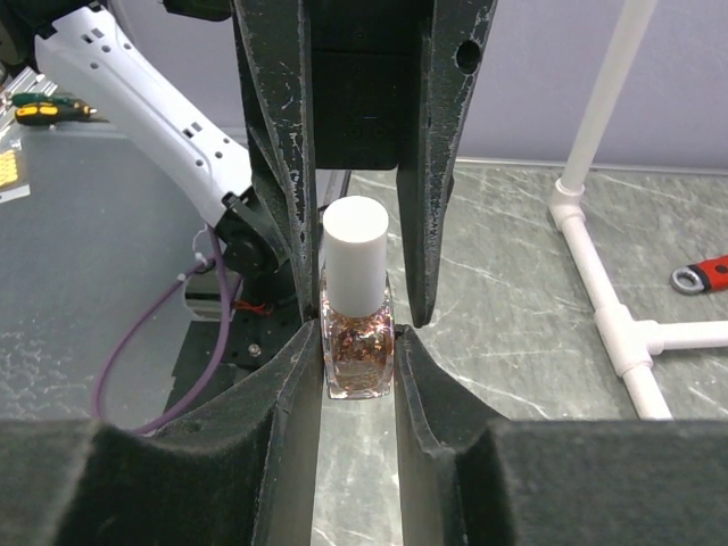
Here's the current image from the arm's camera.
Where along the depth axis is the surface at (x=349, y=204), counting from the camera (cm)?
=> Roughly 11.9 cm.
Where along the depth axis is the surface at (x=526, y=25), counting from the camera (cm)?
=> Roughly 57.6 cm.
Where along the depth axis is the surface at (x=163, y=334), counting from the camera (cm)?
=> Roughly 51.9 cm.
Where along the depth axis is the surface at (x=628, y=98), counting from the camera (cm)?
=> Roughly 63.1 cm.
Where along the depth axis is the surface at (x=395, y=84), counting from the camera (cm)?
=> Roughly 17.6 cm.
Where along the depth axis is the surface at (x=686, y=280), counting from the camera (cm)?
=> Roughly 53.2 cm.
